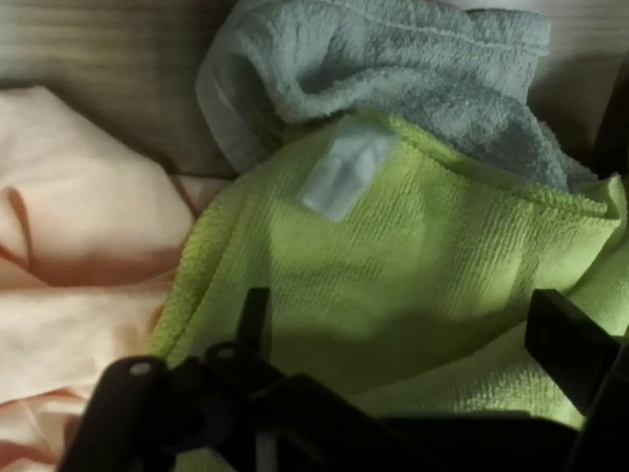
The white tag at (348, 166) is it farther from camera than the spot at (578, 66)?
no
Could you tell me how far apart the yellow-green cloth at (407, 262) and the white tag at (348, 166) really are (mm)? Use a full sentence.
Measured in 3D, the distance from the yellow-green cloth at (407, 262) to the white tag at (348, 166) is 41 millimetres.
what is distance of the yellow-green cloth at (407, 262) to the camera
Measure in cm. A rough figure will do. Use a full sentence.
From the viewpoint of this photo, the yellow-green cloth at (407, 262) is 17 centimetres away.
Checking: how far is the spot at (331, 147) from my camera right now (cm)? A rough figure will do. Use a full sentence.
From the lens, the spot at (331, 147) is about 16 centimetres away.
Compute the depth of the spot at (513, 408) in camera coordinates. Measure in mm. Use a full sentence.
The spot at (513, 408) appears at a camera distance of 145 millimetres.
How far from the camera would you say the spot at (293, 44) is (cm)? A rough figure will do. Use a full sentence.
From the viewpoint of this photo, the spot at (293, 44) is 15 centimetres away.
